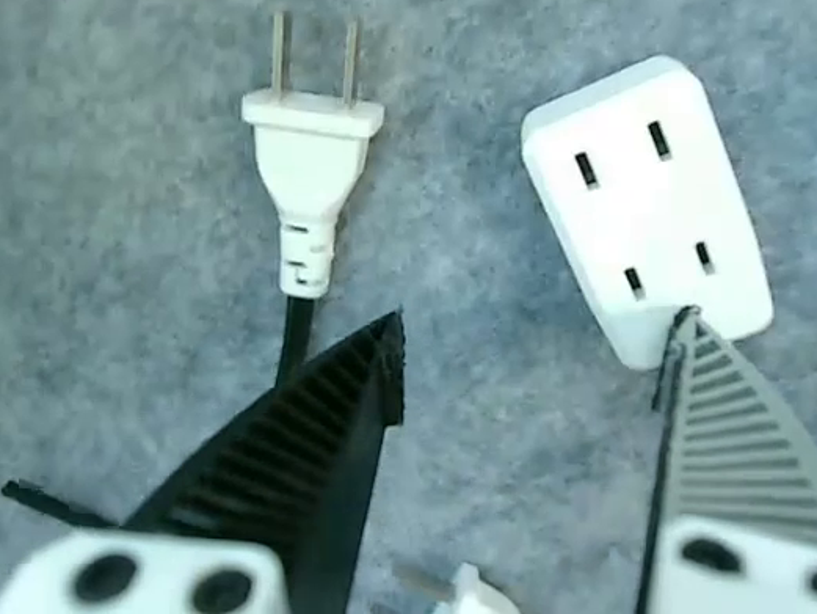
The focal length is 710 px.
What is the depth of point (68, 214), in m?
0.137
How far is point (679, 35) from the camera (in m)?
0.119
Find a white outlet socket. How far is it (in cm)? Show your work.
Pixel: (645, 211)
Endpoints: (597, 82), (681, 306)
Size in the image = sqrt((681 - 597)**2 + (306 - 82)**2) = 239 px
Actual size ~ 4.3 cm
Depth = focal length * actual size / size in the image = 710 * 4.3 / 239 = 12.8 cm
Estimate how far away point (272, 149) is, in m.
0.123
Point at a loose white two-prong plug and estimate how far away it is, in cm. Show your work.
Pixel: (312, 160)
Endpoints: (253, 135), (361, 171)
Size in the image = sqrt((361 - 253)**2 + (171 - 135)**2) = 114 px
Actual size ~ 2.0 cm
Depth = focal length * actual size / size in the image = 710 * 2.0 / 114 = 12.5 cm
